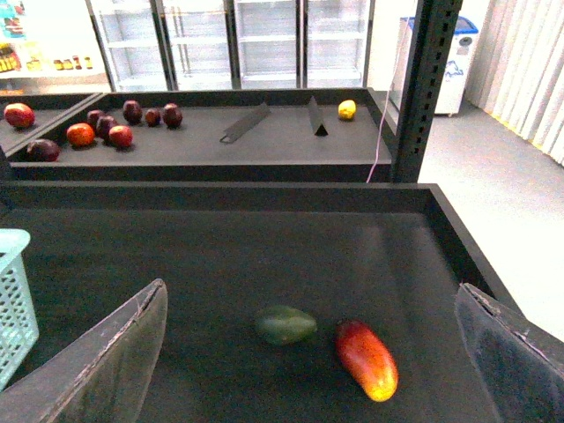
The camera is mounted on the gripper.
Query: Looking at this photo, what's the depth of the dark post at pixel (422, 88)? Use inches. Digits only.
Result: 28
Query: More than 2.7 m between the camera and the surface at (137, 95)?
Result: no
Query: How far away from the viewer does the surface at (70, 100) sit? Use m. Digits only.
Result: 1.60
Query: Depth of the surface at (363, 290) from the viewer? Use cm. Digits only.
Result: 64
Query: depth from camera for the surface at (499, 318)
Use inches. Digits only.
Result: 3
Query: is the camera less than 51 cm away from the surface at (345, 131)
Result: no
